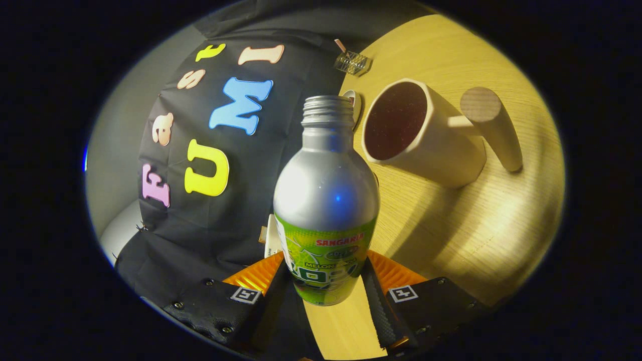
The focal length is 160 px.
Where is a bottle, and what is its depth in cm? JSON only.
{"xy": [326, 192], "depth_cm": 7.6}
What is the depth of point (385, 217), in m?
0.239
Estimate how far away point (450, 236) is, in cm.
13.0
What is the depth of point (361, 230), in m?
0.085
